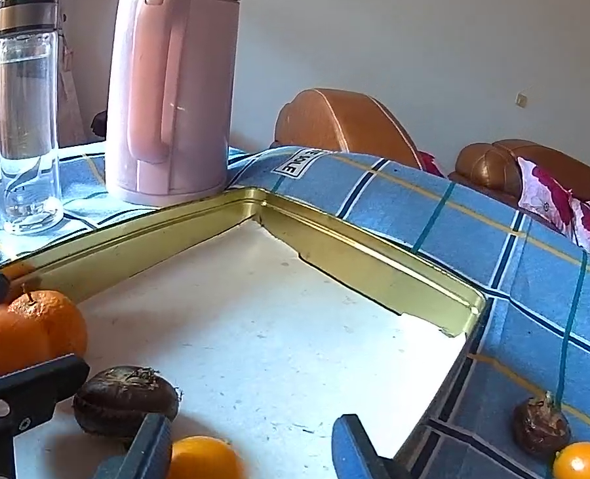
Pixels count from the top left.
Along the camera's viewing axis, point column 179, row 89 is 34.3cm out.
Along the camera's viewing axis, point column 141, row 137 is 31.1cm out.
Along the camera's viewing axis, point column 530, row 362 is 25.1cm out.
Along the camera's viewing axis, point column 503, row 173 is 222.0cm out.
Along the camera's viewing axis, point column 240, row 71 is 228.6cm out.
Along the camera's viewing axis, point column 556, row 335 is 27.8cm out.
